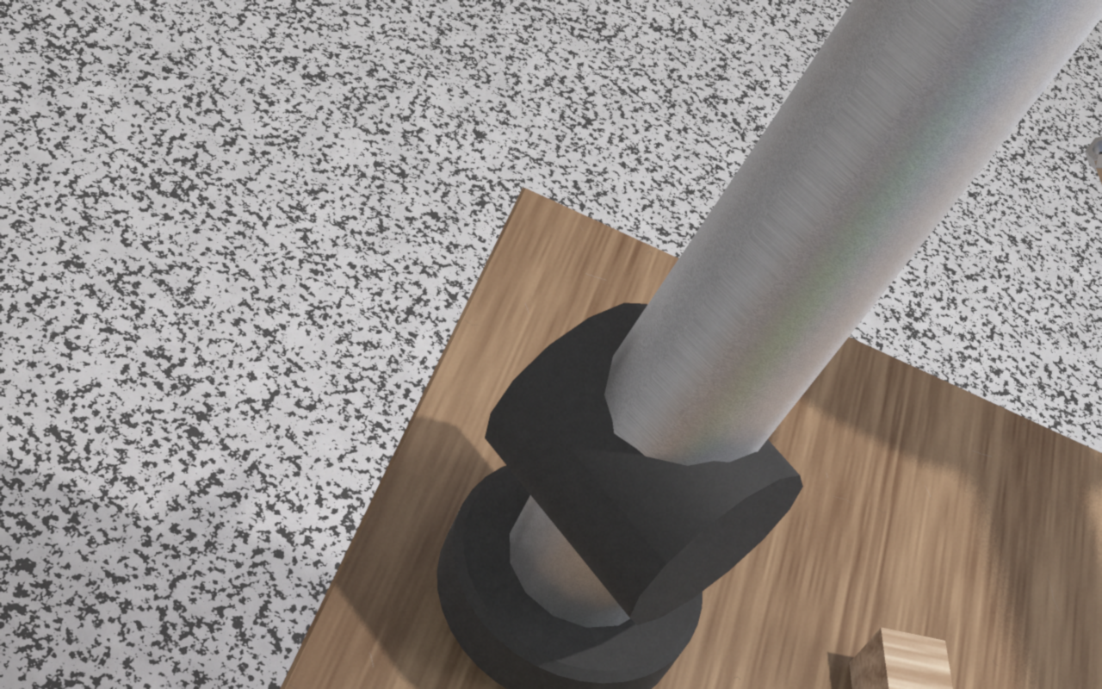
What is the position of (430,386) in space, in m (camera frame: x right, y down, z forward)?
(-0.063, 0.022, 0.854)

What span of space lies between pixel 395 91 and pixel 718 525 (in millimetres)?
1579

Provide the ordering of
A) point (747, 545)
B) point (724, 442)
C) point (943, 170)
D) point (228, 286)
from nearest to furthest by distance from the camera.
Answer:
point (943, 170) < point (724, 442) < point (747, 545) < point (228, 286)

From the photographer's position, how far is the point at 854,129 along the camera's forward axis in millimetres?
566

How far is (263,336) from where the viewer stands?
5.994 feet

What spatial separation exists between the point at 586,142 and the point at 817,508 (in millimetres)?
1388

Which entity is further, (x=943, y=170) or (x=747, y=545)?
(x=747, y=545)

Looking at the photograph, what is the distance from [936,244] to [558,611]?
1.695m

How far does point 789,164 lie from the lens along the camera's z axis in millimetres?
588

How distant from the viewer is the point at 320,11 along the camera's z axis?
2.221m

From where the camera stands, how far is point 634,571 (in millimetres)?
665

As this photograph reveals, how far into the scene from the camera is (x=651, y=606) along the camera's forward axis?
69.3 cm

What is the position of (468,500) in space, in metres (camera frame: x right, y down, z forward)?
(-0.038, 0.073, 0.772)

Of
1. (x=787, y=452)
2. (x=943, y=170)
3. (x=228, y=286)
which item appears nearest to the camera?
(x=943, y=170)

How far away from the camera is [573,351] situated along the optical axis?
2.250ft

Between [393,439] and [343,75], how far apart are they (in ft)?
1.927

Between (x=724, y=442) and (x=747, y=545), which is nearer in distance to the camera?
(x=724, y=442)

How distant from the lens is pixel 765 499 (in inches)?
26.79

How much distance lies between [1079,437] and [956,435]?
50.55 inches

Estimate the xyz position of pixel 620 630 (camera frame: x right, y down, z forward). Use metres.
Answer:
(0.031, 0.130, 0.750)

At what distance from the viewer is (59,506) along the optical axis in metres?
1.607

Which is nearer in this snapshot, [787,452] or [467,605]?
[467,605]

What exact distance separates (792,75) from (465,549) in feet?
6.047
